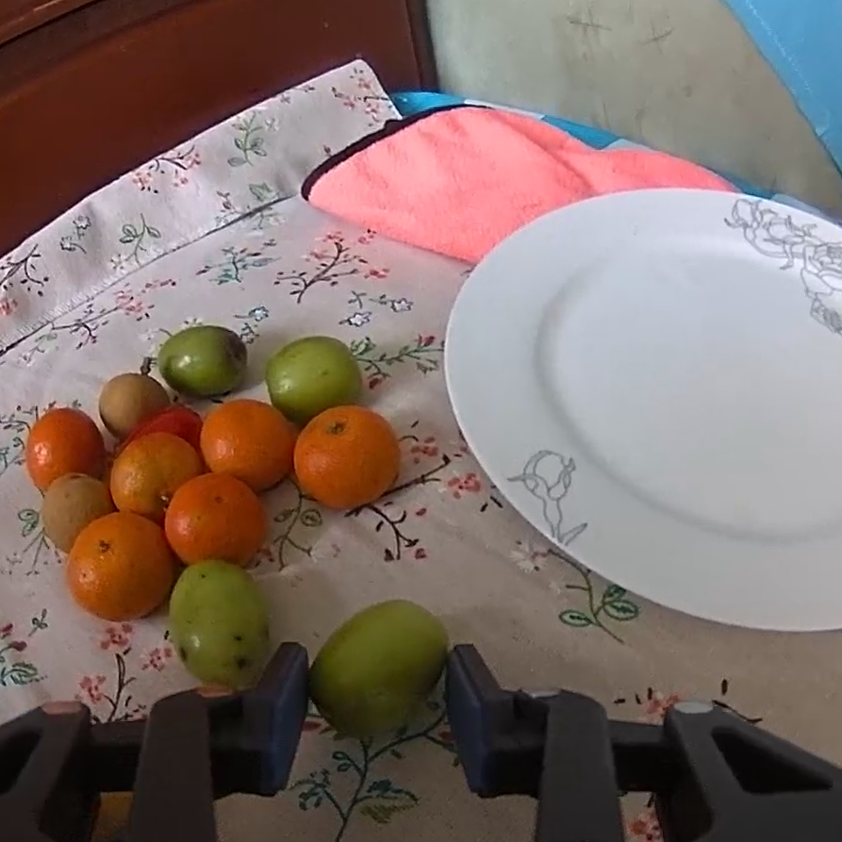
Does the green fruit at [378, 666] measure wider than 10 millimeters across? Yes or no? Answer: yes
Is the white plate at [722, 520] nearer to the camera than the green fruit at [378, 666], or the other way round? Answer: the green fruit
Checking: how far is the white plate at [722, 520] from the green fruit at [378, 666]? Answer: around 4.5 inches
